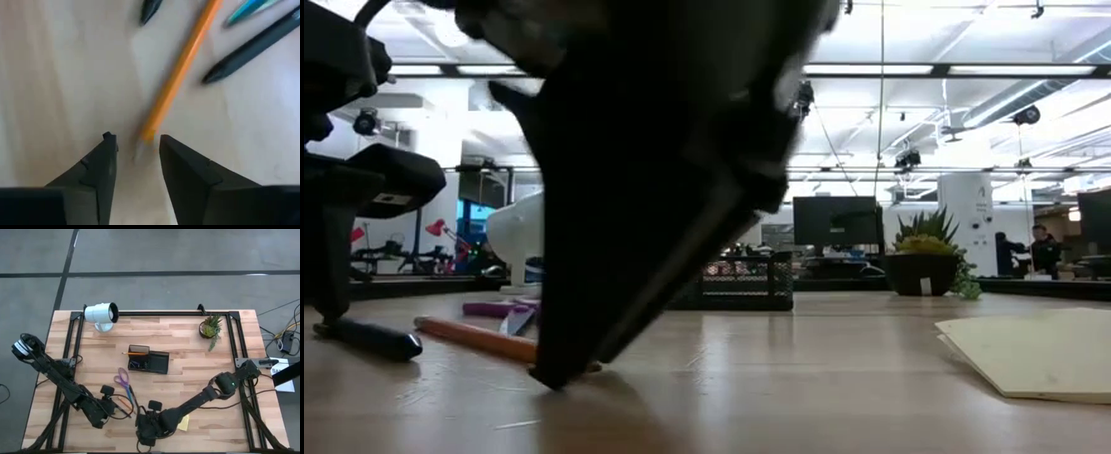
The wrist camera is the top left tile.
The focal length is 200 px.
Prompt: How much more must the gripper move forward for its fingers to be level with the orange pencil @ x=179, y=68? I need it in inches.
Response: 0.8

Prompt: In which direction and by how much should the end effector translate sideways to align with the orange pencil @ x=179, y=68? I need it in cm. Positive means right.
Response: 2.1

